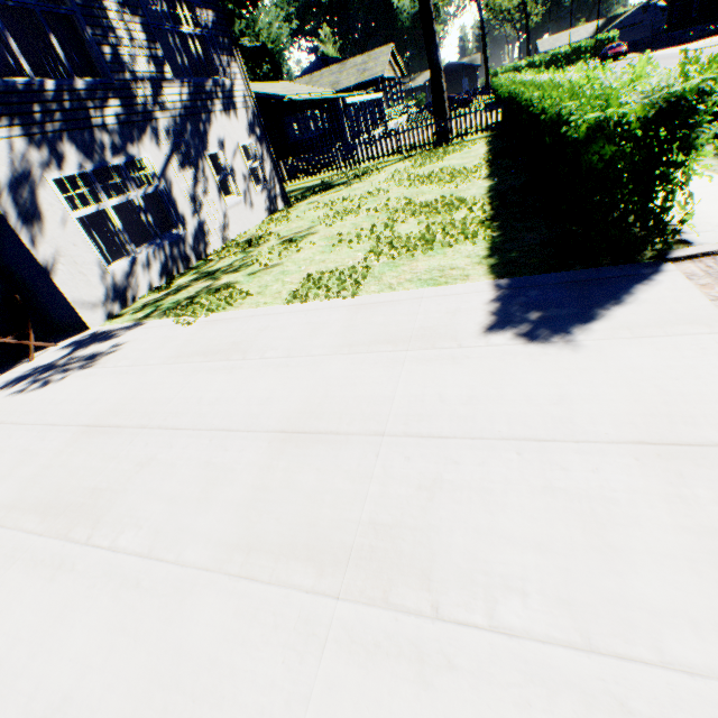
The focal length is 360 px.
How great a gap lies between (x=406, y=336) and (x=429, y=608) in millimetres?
2833

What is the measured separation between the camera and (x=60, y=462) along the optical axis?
3934 mm

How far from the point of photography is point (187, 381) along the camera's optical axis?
4695mm

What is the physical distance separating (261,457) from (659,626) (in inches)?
108

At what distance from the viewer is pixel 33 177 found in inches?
269

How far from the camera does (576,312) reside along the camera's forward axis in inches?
149

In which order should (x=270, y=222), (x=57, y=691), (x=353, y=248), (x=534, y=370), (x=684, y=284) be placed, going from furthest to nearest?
(x=270, y=222)
(x=353, y=248)
(x=684, y=284)
(x=534, y=370)
(x=57, y=691)

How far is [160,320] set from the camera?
23.0 ft

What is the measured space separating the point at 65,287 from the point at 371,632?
855cm

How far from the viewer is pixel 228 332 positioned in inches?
224

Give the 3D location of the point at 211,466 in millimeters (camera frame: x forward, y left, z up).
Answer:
(3279, 1348, -979)

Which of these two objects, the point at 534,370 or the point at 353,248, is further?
the point at 353,248

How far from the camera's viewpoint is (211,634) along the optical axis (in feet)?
6.91

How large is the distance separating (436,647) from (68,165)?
10114 millimetres

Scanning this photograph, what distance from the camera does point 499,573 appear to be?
1.99 m

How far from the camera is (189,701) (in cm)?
187

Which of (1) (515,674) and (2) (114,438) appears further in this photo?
(2) (114,438)

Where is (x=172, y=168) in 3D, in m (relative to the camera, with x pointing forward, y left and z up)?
(9.84, 5.12, 5.21)

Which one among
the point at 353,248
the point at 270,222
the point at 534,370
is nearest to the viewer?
the point at 534,370

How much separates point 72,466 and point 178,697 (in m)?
2.92

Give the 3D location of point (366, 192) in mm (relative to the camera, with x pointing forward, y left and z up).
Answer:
(12734, -259, 5910)

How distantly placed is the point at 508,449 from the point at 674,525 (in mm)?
948

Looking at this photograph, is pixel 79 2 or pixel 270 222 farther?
pixel 270 222
